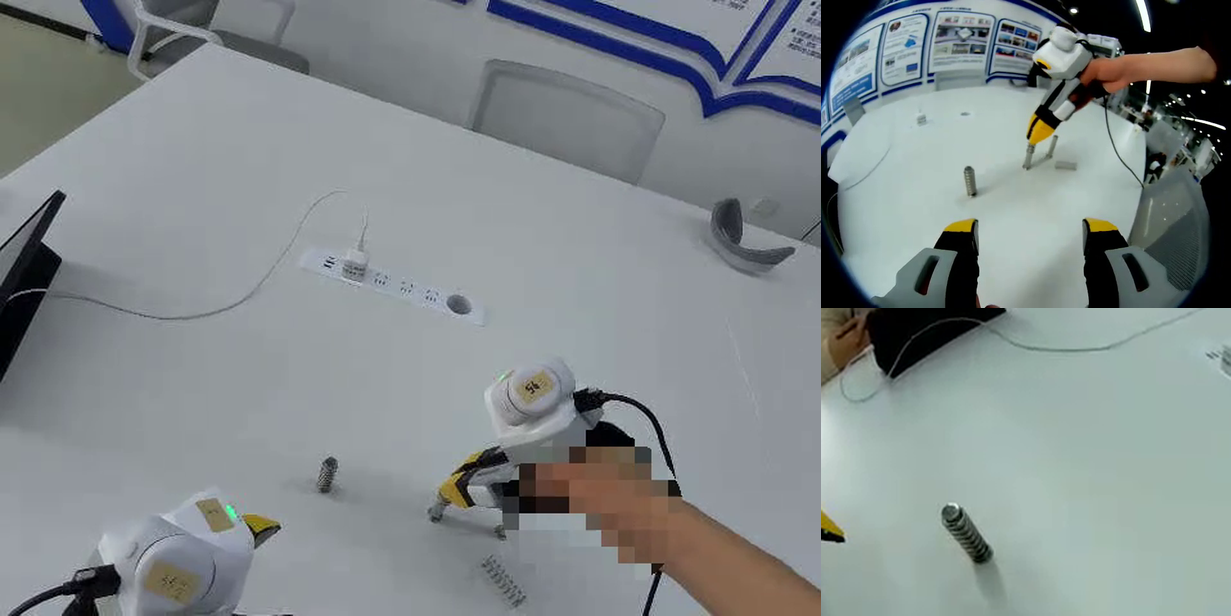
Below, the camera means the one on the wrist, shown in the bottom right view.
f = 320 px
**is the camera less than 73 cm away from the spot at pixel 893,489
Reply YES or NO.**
YES

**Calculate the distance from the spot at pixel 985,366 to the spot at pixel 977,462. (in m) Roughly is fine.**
I'd say 0.17 m.

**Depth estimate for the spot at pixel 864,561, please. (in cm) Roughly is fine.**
24 cm.

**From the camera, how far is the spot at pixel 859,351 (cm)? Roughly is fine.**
That's 57 cm.

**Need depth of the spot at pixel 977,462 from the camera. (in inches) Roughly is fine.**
Close to 11 in.

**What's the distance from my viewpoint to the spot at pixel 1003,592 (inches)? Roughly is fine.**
The depth is 8 in.

